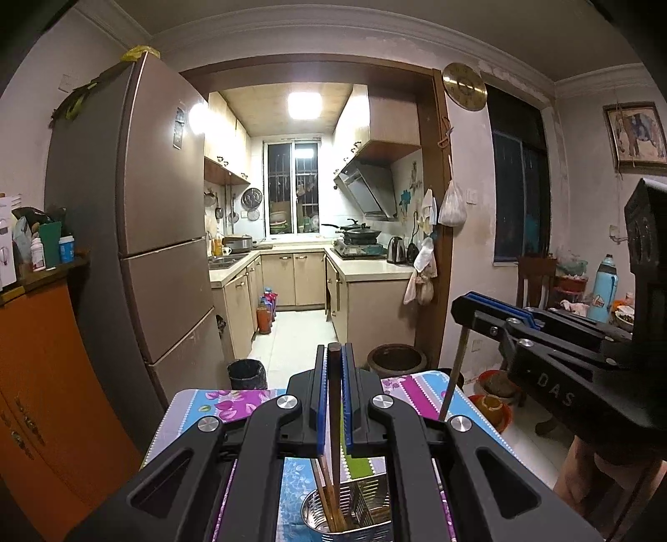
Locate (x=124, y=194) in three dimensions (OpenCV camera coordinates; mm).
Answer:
(-582, -252, 512)

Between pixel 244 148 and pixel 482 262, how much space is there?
281.2cm

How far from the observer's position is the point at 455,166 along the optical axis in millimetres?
1236

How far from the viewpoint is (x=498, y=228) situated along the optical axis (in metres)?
1.422

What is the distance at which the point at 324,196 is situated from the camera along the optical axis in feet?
11.045

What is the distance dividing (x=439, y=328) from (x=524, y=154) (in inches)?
59.18

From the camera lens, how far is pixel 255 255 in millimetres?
2732

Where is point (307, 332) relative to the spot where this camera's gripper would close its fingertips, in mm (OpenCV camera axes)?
(-252, 470, 2489)

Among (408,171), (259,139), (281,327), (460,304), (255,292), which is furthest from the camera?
(259,139)

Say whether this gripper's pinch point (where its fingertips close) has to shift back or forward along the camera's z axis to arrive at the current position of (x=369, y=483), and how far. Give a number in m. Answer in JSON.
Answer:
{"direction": "forward", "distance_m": 0.125}

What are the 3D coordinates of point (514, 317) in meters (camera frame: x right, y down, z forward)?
(0.103, 0.019, 0.118)

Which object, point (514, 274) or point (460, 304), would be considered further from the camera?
point (514, 274)

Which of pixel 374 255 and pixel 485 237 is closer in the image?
pixel 485 237

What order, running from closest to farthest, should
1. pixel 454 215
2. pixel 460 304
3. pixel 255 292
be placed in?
pixel 460 304 → pixel 454 215 → pixel 255 292

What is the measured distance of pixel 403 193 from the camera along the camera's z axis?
6.376 ft

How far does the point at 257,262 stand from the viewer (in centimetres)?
276.3

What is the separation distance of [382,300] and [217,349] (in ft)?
3.502

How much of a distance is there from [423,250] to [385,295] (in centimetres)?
39.8

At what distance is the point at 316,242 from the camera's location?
10.468 feet

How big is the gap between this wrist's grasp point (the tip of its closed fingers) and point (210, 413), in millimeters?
560

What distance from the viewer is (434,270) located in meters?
1.427

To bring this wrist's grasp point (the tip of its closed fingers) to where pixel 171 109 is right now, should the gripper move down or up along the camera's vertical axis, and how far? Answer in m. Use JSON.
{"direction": "up", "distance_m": 0.673}

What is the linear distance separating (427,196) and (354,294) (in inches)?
30.31

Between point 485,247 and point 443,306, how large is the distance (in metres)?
0.466

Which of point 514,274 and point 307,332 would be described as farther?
point 307,332

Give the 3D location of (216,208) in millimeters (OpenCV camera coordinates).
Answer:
(-1389, -905, 2760)

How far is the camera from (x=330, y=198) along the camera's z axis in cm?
333.8
